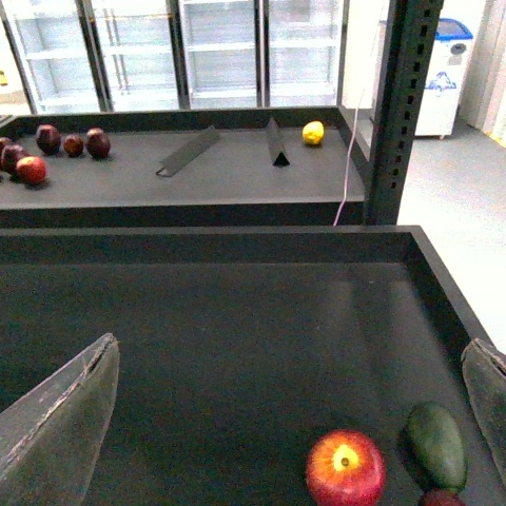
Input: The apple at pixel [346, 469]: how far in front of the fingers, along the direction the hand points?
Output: Estimated 7.0 inches.
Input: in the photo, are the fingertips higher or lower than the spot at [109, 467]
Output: In the photo, the fingertips appear higher than the spot at [109, 467].
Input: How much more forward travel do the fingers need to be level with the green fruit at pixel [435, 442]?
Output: Approximately 8.6 inches.
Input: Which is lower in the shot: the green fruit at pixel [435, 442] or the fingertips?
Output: In the shot, the green fruit at pixel [435, 442] appears lower than the fingertips.
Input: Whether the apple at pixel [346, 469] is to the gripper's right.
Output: Yep.
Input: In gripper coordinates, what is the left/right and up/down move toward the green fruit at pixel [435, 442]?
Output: It's 7.4 inches to the right and 13.1 inches down in the gripper's frame.
